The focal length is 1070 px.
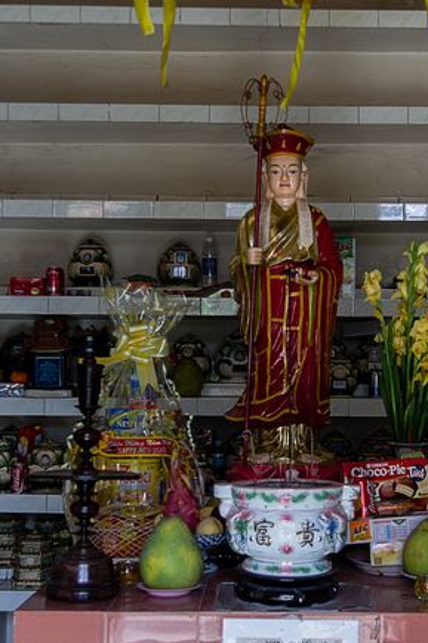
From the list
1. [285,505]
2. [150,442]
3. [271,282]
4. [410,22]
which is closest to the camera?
[285,505]

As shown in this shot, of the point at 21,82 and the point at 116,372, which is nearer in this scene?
the point at 116,372

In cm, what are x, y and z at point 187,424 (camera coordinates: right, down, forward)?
(-7, 26, 267)

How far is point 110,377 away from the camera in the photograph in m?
2.68

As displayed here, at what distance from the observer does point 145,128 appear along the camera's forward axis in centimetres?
391

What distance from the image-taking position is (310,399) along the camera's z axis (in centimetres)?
294

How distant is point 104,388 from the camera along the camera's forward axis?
2.69 metres

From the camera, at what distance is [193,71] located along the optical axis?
13.9ft

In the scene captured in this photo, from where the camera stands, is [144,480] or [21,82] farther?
[21,82]

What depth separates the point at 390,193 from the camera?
4199 mm

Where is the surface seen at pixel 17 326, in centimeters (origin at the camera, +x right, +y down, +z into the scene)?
(-76, 2, 421)

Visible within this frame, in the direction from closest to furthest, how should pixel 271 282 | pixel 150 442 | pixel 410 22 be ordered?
pixel 150 442 → pixel 271 282 → pixel 410 22

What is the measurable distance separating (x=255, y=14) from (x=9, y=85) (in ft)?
3.59

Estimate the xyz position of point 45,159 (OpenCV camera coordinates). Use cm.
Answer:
(-66, -64, 426)

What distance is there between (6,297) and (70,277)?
25cm

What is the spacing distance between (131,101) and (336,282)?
5.15 feet

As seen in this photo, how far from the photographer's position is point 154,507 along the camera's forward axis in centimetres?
248

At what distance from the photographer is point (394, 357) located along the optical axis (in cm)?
267

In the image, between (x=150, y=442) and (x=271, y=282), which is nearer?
(x=150, y=442)

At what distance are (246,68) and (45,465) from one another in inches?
67.5

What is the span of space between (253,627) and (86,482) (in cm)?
45

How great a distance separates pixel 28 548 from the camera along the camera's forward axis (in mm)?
3853

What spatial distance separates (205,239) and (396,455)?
188cm
